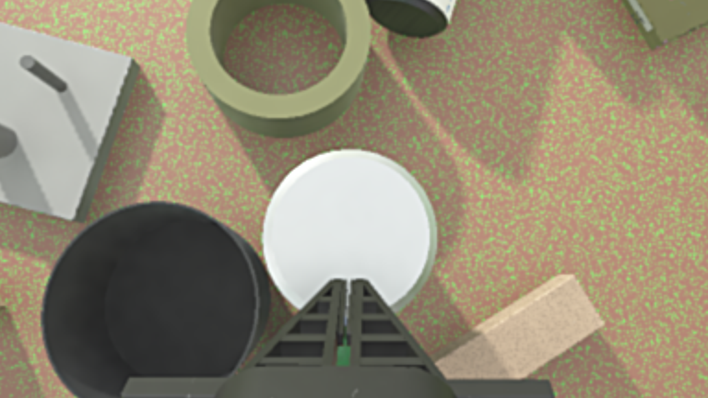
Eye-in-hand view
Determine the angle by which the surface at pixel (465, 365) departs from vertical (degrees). 90
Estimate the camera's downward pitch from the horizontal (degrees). 82
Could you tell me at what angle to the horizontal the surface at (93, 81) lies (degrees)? 0
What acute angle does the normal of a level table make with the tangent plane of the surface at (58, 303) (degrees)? 1
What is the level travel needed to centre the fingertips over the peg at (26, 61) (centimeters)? 20
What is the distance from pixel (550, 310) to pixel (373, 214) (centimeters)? 14
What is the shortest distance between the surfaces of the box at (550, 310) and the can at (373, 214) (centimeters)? 4
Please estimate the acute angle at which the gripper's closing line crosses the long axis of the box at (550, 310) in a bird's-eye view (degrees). 30
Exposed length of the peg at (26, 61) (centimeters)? 4
